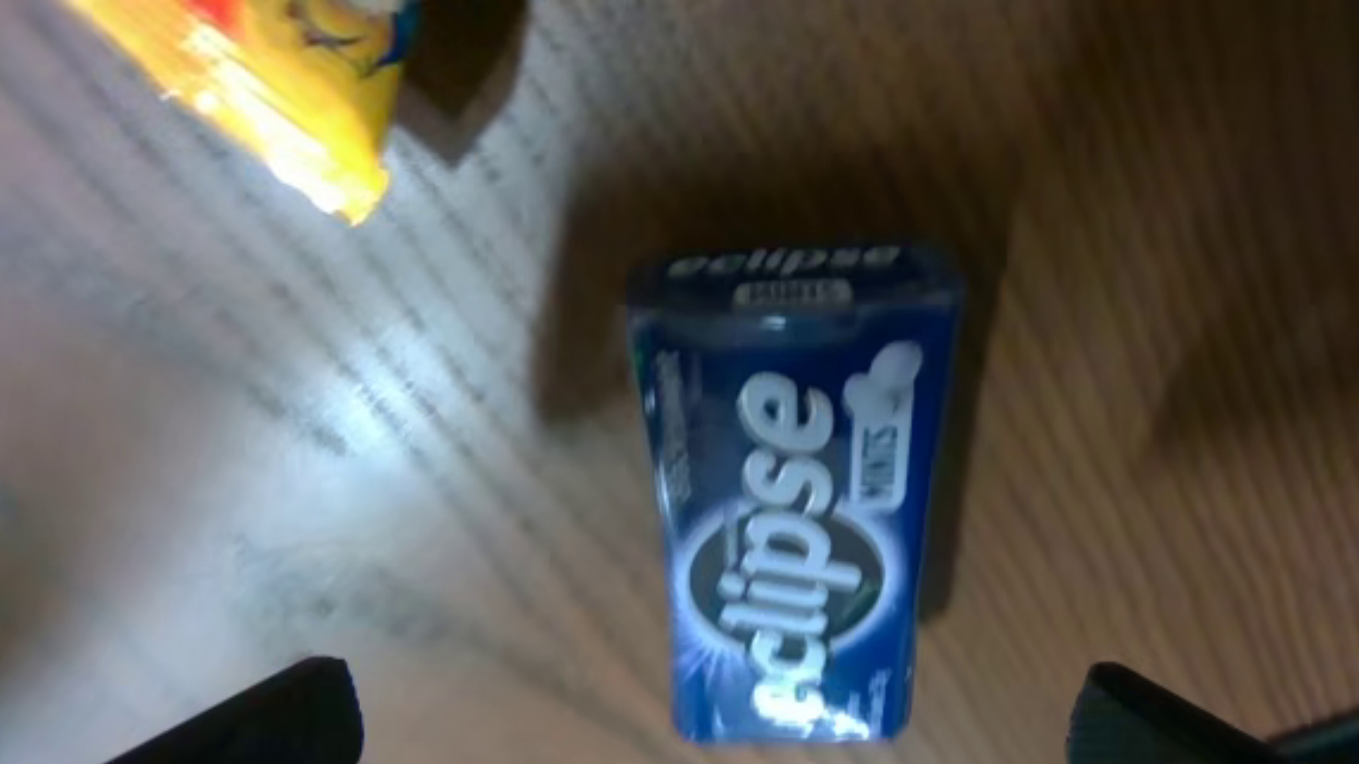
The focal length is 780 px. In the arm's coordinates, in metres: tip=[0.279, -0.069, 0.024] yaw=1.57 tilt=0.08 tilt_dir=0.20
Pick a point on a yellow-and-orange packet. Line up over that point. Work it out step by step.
Yellow-and-orange packet: at (282, 67)
Going straight down, the gripper lands at: (700, 614)
Error right in the picture ~ -0.039 m
Error up in the picture ~ 0.070 m
Picture right, in the arm's axes = (cos(yaw), sin(yaw)) = (cos(1.57), sin(1.57)) = (0.001, 1.000)
Picture up, in the arm's axes = (-sin(yaw), cos(yaw)) = (-1.000, 0.001)
Move = error right * picture right + error up * picture up = -0.039 * (0.001, 1.000) + 0.070 * (-1.000, 0.001) = (-0.070, -0.039) m
Target = tip + move = (0.279, -0.069) + (-0.070, -0.039) = (0.209, -0.108) m
Length of the move = sqrt((-0.070)**2 + (-0.039)**2) = 0.080 m
Already lined up (within 0.02 m)? 0.080 >= 0.02, so no
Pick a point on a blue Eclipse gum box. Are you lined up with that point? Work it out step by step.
Blue Eclipse gum box: at (793, 341)
Going straight down, the gripper lands at: (700, 614)
Error right in the picture ~ 0.010 m
Error up in the picture ~ 0.042 m
Picture right, in the arm's axes = (cos(yaw), sin(yaw)) = (cos(1.57), sin(1.57)) = (0.001, 1.000)
Picture up, in the arm's axes = (-sin(yaw), cos(yaw)) = (-1.000, 0.001)
Move = error right * picture right + error up * picture up = 0.010 * (0.001, 1.000) + 0.042 * (-1.000, 0.001) = (-0.042, 0.010) m
Target = tip + move = (0.279, -0.069) + (-0.042, 0.010) = (0.237, -0.059) m
Length of the move = sqrt((-0.042)**2 + 0.010**2) = 0.043 m
Lined up (within 0.02 m)? 0.043 >= 0.02, so no
